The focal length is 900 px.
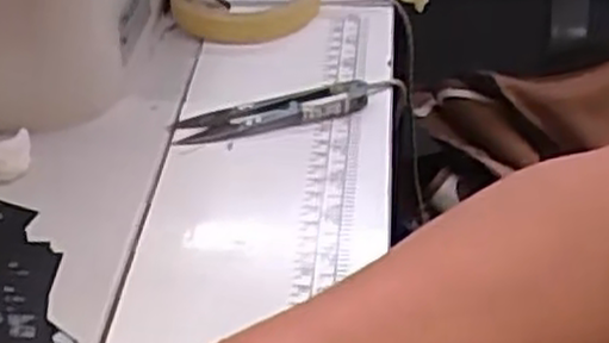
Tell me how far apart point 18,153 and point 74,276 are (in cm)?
8.0

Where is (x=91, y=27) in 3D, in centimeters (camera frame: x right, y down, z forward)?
(-10.9, -7.4, 45.4)

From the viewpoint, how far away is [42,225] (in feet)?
1.317

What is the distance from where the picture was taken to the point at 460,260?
313mm

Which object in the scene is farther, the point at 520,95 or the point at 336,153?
the point at 520,95

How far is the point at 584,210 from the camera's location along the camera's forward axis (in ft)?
1.048

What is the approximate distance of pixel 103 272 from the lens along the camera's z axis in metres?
0.378

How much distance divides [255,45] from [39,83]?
0.428 feet

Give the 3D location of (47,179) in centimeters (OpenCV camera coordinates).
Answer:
(-12.4, 0.4, 42.8)

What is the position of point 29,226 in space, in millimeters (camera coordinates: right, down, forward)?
(-124, 25, 401)

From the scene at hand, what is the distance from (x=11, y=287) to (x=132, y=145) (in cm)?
10.4

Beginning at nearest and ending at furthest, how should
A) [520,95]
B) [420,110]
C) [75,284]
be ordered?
1. [75,284]
2. [520,95]
3. [420,110]

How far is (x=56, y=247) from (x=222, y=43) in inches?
6.76

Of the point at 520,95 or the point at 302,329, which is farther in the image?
the point at 520,95

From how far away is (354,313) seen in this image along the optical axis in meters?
0.307

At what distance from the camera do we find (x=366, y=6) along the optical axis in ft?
1.793

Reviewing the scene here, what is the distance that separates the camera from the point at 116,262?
0.382 m

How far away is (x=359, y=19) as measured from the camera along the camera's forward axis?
0.539 meters

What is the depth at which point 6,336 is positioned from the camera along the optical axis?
35.2cm

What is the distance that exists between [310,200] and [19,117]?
15.6 cm

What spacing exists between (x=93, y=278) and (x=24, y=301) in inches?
1.16

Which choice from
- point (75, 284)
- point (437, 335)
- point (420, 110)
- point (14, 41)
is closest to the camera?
point (437, 335)

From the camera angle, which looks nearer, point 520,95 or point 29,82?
point 29,82
